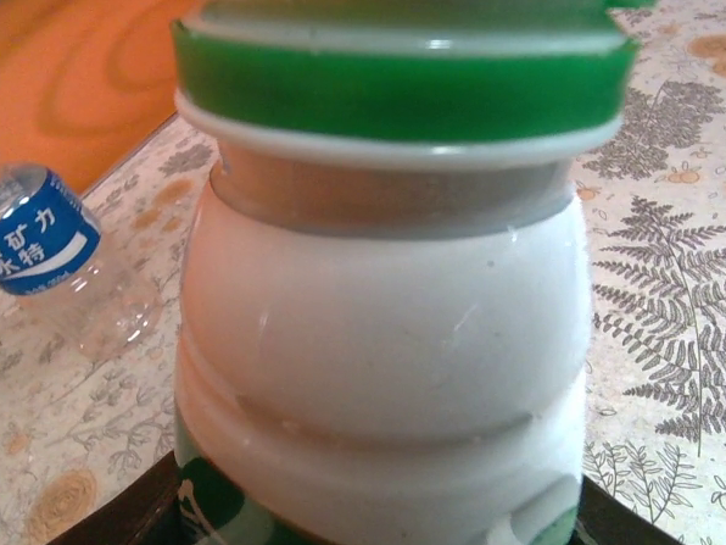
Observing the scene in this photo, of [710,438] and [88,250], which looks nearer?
[710,438]

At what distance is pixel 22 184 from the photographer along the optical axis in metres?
0.243

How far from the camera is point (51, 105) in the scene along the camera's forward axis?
0.505 meters

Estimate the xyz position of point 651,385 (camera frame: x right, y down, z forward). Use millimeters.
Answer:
(128, 50, 212)

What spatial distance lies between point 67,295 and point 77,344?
0.048 metres

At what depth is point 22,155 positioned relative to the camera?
486 millimetres

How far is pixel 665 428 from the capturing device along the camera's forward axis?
0.650 feet

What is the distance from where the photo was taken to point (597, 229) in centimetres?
28.4

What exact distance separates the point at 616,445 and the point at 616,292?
0.280 feet

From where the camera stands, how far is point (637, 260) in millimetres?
262

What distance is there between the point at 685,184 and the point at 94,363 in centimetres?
39.6

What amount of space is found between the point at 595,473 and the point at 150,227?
383mm

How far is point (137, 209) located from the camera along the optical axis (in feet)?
1.474

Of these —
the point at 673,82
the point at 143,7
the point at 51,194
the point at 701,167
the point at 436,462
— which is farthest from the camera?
the point at 143,7

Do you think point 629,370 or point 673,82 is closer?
point 629,370

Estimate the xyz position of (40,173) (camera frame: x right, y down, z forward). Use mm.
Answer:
(-176, -54, 253)

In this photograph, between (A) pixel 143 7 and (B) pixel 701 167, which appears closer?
(B) pixel 701 167

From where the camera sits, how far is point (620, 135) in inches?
13.42

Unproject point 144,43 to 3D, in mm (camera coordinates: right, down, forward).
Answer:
(-277, -290, 593)

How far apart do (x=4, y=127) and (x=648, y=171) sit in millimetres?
576

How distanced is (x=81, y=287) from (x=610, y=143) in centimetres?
36.1

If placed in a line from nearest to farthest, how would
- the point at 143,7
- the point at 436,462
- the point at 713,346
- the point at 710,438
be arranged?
the point at 436,462 → the point at 710,438 → the point at 713,346 → the point at 143,7

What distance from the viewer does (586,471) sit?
0.639 ft
